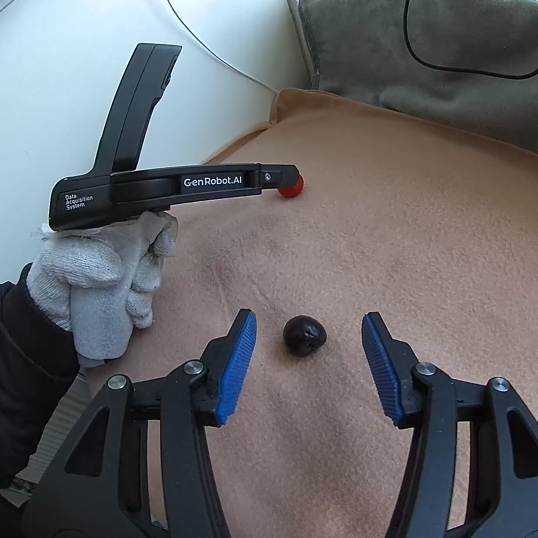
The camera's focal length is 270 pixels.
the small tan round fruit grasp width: Not in view.
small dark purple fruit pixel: x=304, y=335
